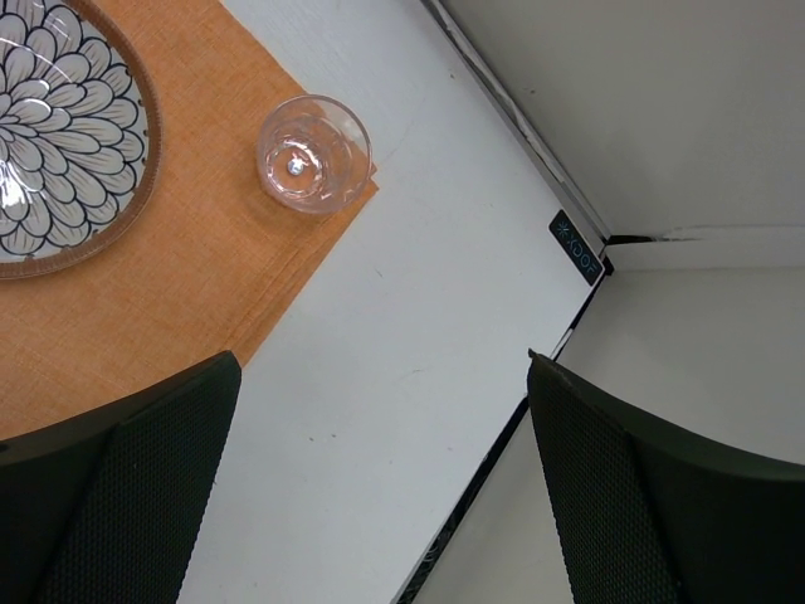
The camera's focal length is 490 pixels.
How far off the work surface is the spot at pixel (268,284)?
It's 0.017 m up.
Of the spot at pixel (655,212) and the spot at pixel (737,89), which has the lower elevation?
The spot at pixel (655,212) is lower.
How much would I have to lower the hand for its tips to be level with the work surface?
I'd estimate 0.310 m.
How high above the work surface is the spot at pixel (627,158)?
Its height is 0.074 m.
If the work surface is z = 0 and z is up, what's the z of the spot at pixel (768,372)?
It's 0.213 m up.
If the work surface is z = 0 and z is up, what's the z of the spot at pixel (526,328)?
Its height is 0.000 m.
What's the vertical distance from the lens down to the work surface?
The camera is at 0.442 m.
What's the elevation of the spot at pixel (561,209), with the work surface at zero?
Its height is 0.000 m.
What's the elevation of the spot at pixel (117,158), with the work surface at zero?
Its height is 0.019 m.
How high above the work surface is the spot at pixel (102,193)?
Its height is 0.019 m.
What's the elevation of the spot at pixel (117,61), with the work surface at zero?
It's 0.030 m up.
